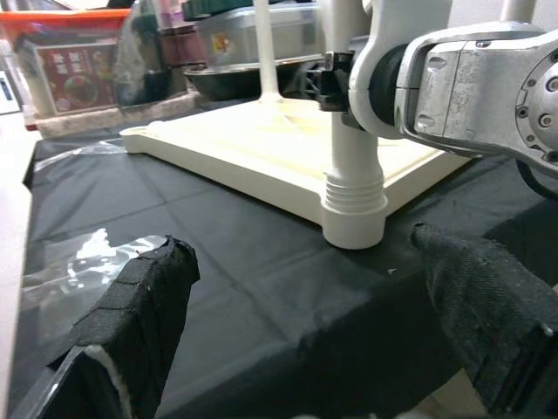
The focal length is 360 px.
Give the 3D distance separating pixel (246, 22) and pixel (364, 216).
Roughly 31.5 in in a straight line.
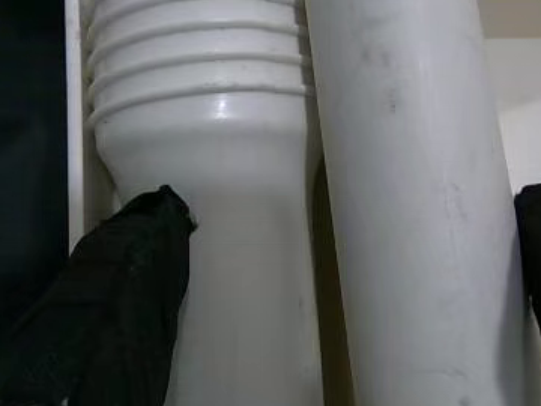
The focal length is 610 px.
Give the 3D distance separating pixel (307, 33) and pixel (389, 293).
Roughly 1.9 in in a straight line.
